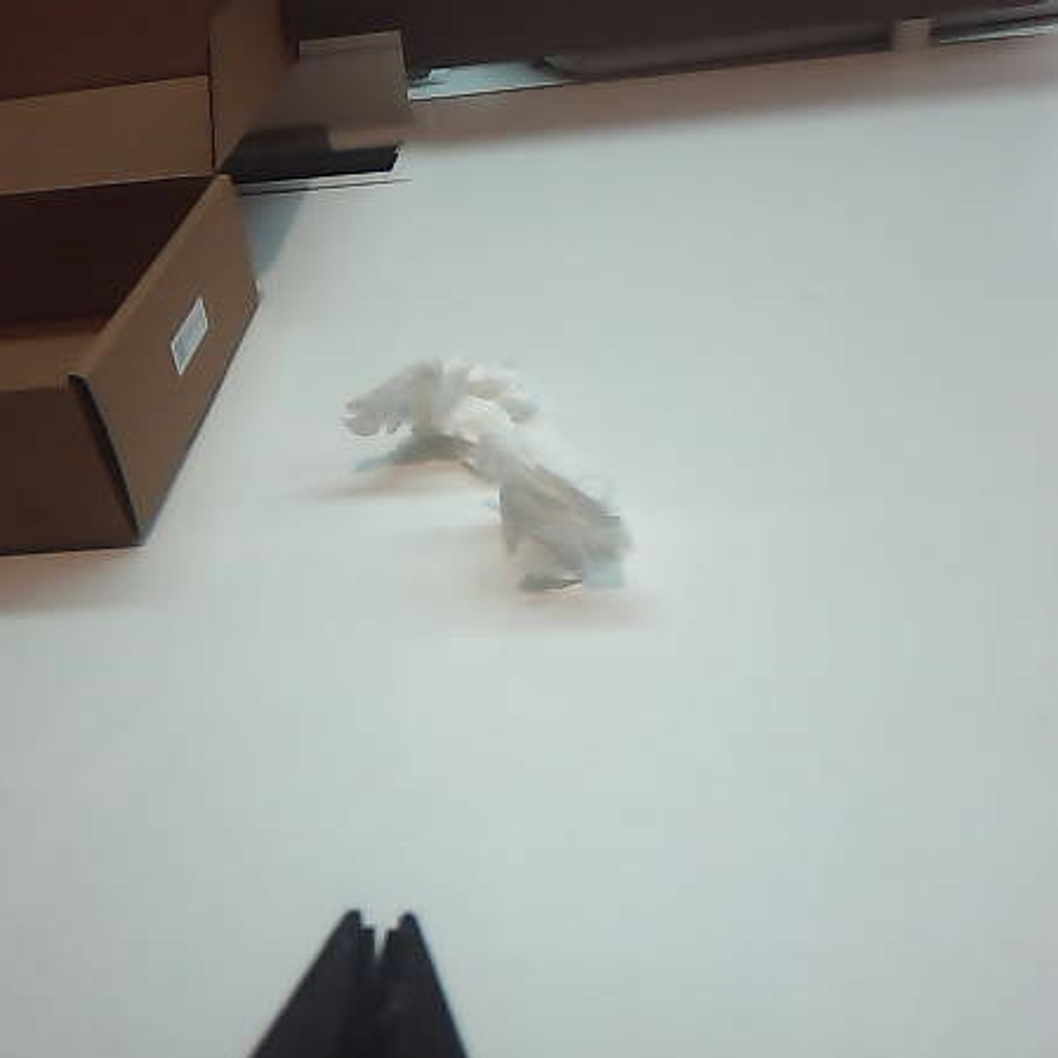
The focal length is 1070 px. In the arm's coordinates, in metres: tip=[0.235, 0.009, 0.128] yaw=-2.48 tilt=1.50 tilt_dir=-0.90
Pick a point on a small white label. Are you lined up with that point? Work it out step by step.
Small white label: at (189, 335)
Spot straight below the gripper: below the picture
Error right in the picture ≈ -0.119 m
Error up in the picture ≈ 0.316 m
Picture right, in the arm's axes = (cos(yaw), sin(yaw)) = (cos(-2.48), sin(-2.48)) = (-0.789, -0.614)
Picture up, in the arm's axes = (-sin(yaw), cos(yaw)) = (0.614, -0.789)
Move = error right · picture right + error up · picture up = -0.119 · (-0.789, -0.614) + 0.316 · (0.614, -0.789) = (0.288, -0.176) m
Goal = tip + move = (0.235, 0.009) + (0.288, -0.176) = (0.523, -0.167) m
Distance to move = √(0.288² + (-0.176)²) = 0.338 m
Lined up (within 0.02 m)? 0.338 ≥ 0.02, so no
